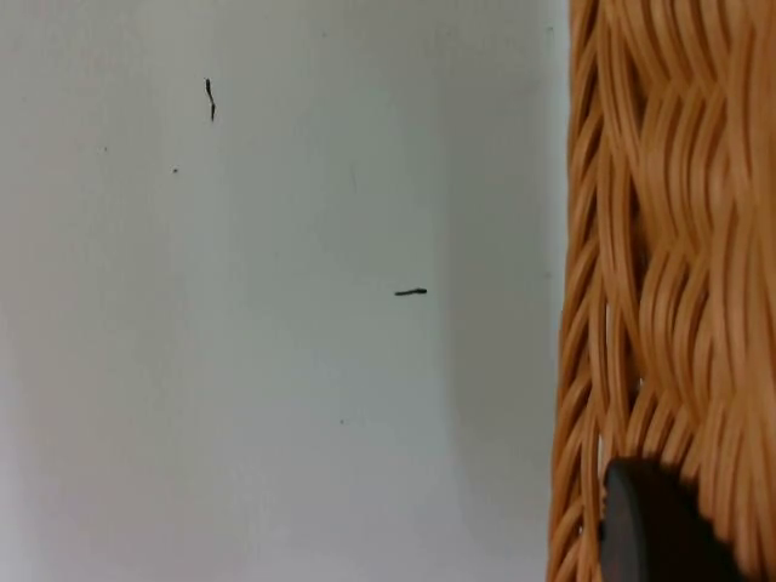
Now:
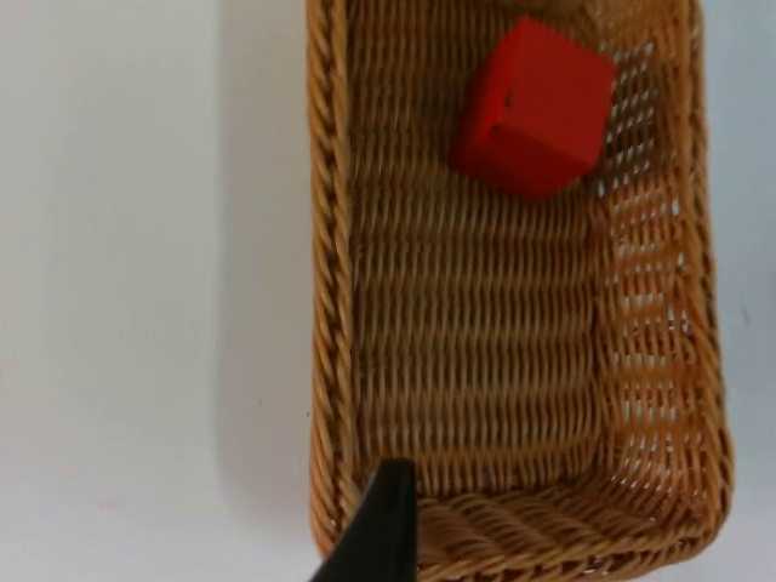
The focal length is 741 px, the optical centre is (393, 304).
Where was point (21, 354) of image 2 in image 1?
out of view
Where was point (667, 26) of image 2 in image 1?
out of view
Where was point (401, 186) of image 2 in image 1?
out of view
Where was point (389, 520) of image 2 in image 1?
on the gripper
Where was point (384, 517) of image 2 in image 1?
on the gripper
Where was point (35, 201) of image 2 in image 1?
out of view
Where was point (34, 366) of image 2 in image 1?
out of view
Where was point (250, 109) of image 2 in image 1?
out of view
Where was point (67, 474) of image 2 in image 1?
out of view
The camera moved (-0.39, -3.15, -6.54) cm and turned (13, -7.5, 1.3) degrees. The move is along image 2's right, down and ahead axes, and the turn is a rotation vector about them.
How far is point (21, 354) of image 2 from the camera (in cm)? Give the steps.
Same point in image 1: out of view, so can't triangulate
Depth by eye ≈ 29.3 cm
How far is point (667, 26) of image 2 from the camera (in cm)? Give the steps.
Same point in image 1: out of view, so can't triangulate
Depth by eye ≈ 34.8 cm
